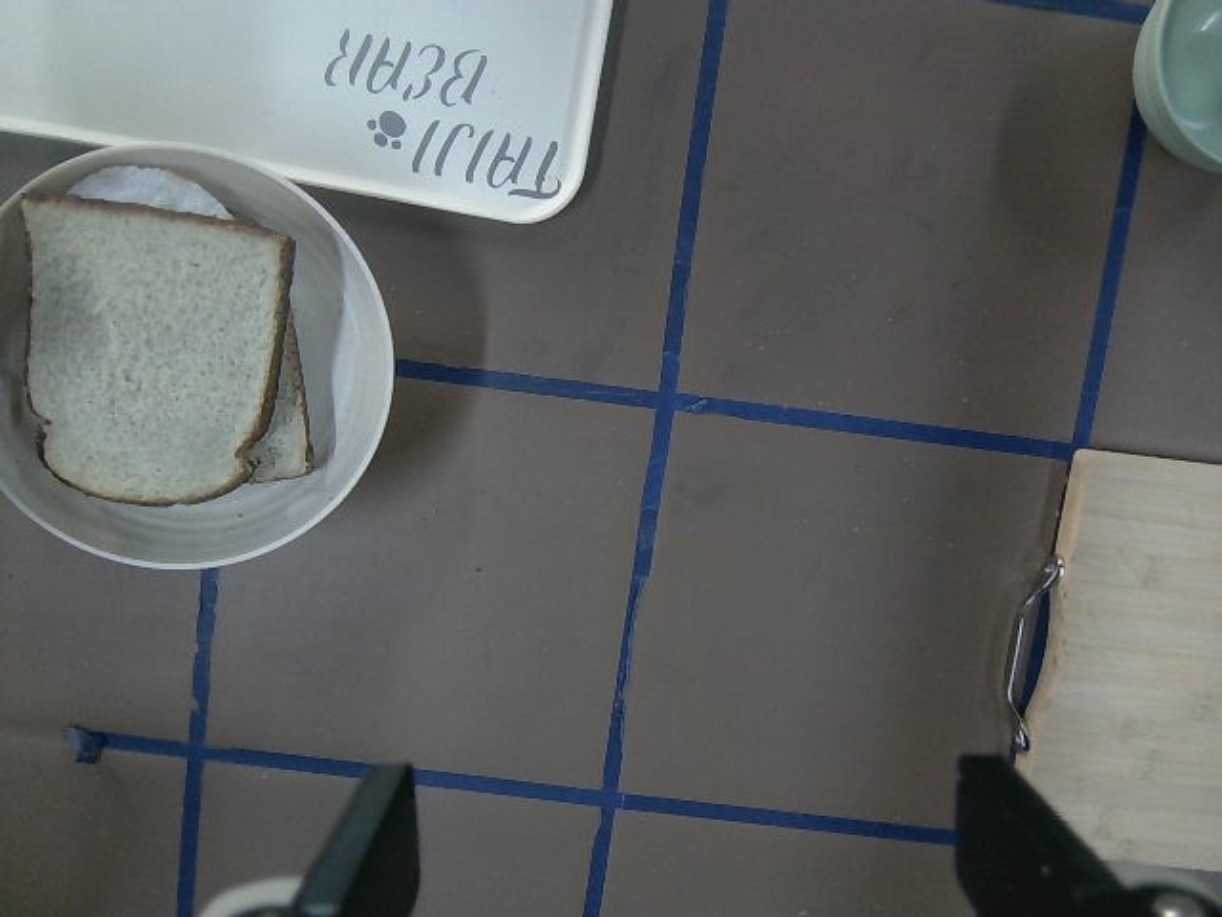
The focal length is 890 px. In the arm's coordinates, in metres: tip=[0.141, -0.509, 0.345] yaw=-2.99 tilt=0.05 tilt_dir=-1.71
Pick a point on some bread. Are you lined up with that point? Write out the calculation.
Bread: pixel (159, 306)
Going straight down, the gripper lands at: (629, 524)
Gap right in the picture ≈ -0.213 m
Gap up in the picture ≈ 0.116 m
Picture right, in the arm's axes = (cos(yaw), sin(yaw)) = (cos(-2.99), sin(-2.99)) = (-0.989, -0.151)
Picture up, in the arm's axes = (-sin(yaw), cos(yaw)) = (0.151, -0.989)
Move = gap right × picture right + gap up × picture up = -0.213 × (-0.989, -0.151) + 0.116 × (0.151, -0.989) = (0.228, -0.083) m
Goal = tip + move = (0.141, -0.509) + (0.228, -0.083) = (0.369, -0.592) m
Distance to move = √(0.228² + (-0.083)²) = 0.243 m
Lined up (within 0.02 m)? 0.243 ≥ 0.02, so no
